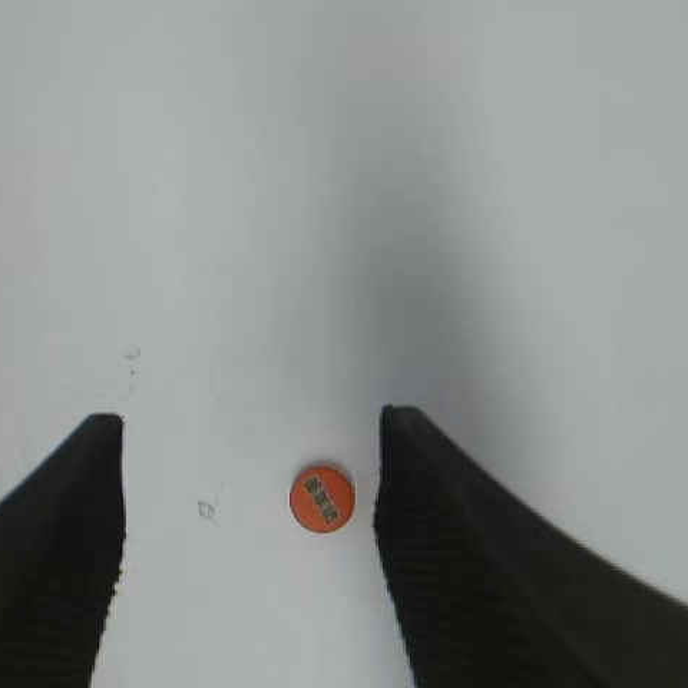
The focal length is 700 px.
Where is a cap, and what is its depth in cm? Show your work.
Location: (321, 496)
Endpoints: (322, 462), (322, 532)
Apparent size = 532 - 462 = 70 px
True size ~ 3.0 cm
Distance = focal length * true size / apparent size = 700 * 3.0 / 70 = 30.0 cm
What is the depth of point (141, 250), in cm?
35.7
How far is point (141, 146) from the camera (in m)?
0.37
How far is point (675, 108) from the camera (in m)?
0.33
